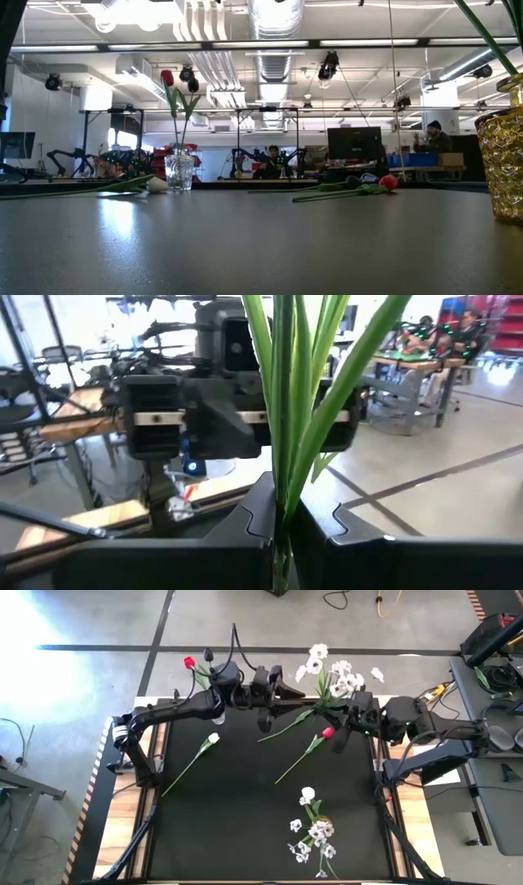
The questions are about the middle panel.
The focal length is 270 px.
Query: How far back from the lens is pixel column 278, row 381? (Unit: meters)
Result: 0.083
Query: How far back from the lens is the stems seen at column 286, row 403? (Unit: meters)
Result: 0.084
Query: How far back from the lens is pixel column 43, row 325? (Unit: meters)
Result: 3.116
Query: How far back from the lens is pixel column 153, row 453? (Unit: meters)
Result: 0.207
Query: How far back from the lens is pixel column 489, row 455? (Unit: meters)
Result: 2.600
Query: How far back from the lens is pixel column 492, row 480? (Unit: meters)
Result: 2.243
